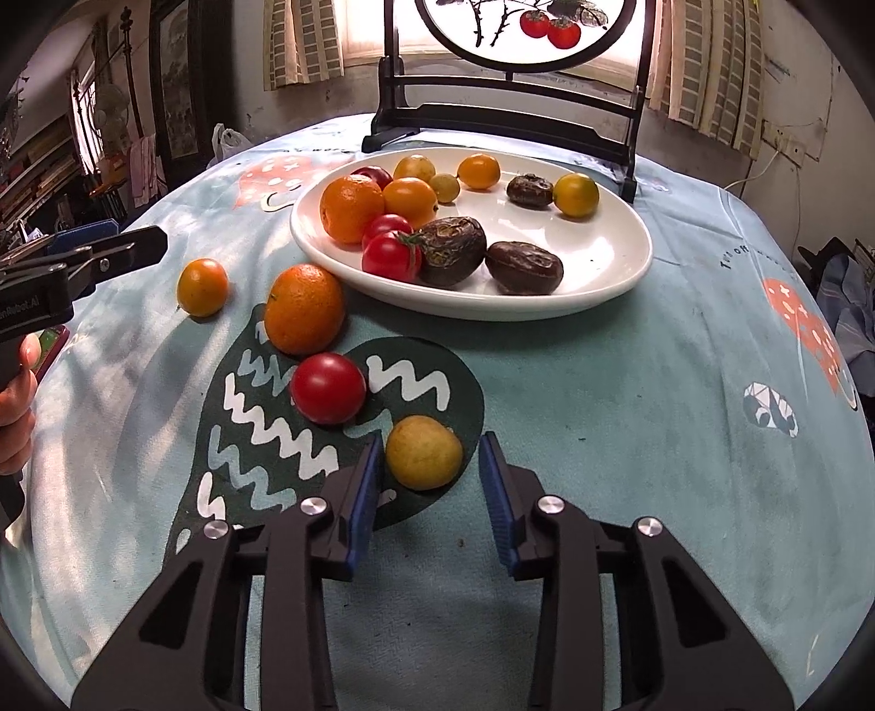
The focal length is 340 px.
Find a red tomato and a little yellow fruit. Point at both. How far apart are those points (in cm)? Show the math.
Red tomato: at (327, 387), depth ≈ 12.5 cm
Little yellow fruit: at (424, 452), depth ≈ 11.1 cm
Difference across the image ≈ 4.3 cm
Depth difference = 12.5 - 11.1 = 1.4 cm
Total distance = √(difference across the image² + depth difference²) = √(4.3² + 1.4²) = 4.5 cm
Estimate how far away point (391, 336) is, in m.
0.167
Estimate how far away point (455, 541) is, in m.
0.108
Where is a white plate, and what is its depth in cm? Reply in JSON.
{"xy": [629, 274], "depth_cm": 15.8}
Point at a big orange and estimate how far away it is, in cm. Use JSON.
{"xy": [304, 309], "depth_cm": 14.1}
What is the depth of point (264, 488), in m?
0.119
